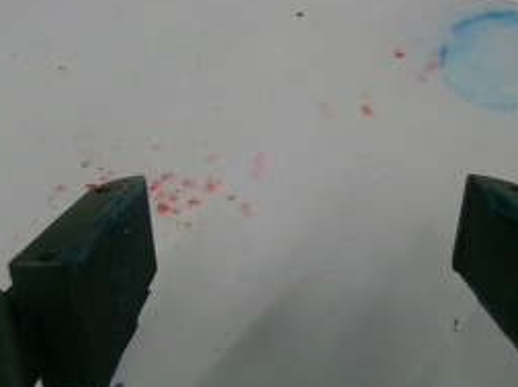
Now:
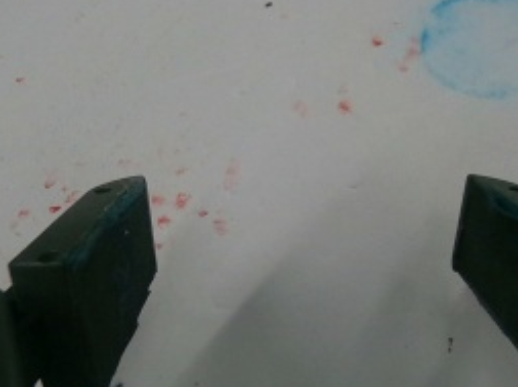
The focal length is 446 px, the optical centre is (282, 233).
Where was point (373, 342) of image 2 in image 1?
[384, 321]
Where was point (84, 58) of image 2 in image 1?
[124, 52]
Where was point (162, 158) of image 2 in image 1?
[194, 146]
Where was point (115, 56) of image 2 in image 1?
[153, 52]
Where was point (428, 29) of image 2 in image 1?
[448, 46]
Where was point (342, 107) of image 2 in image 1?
[365, 110]
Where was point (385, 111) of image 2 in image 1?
[405, 116]
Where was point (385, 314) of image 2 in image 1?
[397, 296]
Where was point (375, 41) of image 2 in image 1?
[398, 53]
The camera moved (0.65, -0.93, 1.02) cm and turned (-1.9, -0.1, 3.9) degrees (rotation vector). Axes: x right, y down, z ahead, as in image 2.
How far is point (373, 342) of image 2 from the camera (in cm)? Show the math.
Match in image 1: (384, 321)
Lens distortion: small
Corrected for the turn = (384, 321) rotated by (1.9, 0.1, -3.9) degrees = (389, 299)
Disparity in y = 299 − 342 = -43 px
Pixels from centre = 299 − 233 = 66 px
Depth = (focal length × move down − pixels from centre × move ahead) ÷ disparity = (446 × (-0.93) − 66 × 1.02) ÷ (-43) = (-414.78 − 67.32) ÷ (-43) = -482.1 ÷ (-43) = 11.2 cm
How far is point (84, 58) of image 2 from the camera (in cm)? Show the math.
Match in image 1: (124, 52)
Lens distortion: small
Corrected for the turn = (124, 52) rotated by (1.9, 0.1, -3.9) degrees = (110, 46)
Disparity in x = 110 − 84 = 26 px
Pixels from centre = 110 − 282 = -172 px
Depth = (focal length × move right − pixels from centre × move ahead) ÷ disparity = (446 × 0.65 − (-172) × 1.02) ÷ 26 = (289.9 − (-175.44)) ÷ 26 = 465.34 ÷ 26 = 17.9 cm
